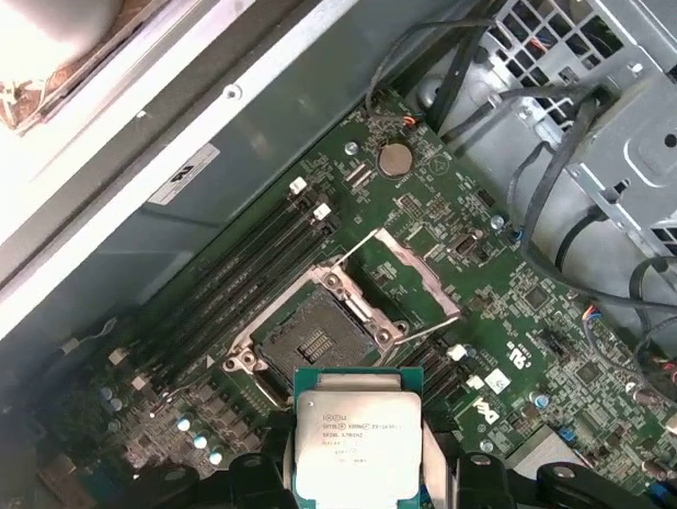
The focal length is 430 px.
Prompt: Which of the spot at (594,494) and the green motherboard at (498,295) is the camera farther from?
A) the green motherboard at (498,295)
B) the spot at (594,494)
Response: A

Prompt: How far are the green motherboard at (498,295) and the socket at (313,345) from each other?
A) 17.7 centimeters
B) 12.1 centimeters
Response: B

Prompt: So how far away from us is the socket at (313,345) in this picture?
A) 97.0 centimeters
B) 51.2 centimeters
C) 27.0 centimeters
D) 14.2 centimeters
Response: C

